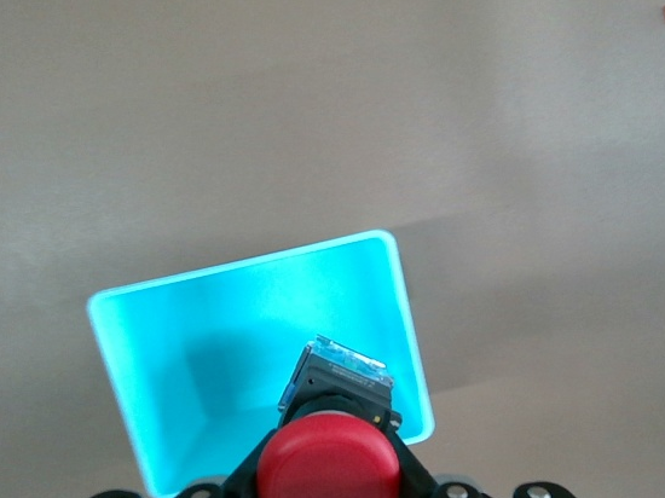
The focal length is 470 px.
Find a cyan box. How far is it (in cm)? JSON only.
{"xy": [155, 342], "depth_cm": 27.1}
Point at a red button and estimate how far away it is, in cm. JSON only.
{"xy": [330, 479], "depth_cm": 12.8}
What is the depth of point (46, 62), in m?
0.263
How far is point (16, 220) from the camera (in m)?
0.276
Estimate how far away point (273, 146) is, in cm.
27.7
